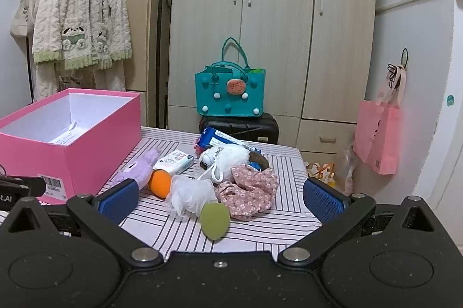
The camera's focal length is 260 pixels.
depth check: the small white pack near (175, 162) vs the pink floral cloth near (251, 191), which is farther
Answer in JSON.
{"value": "small white pack"}
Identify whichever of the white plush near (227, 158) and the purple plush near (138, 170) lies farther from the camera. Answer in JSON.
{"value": "white plush"}
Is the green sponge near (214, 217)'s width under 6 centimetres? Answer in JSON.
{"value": true}
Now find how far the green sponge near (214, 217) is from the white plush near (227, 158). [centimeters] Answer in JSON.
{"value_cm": 12.0}
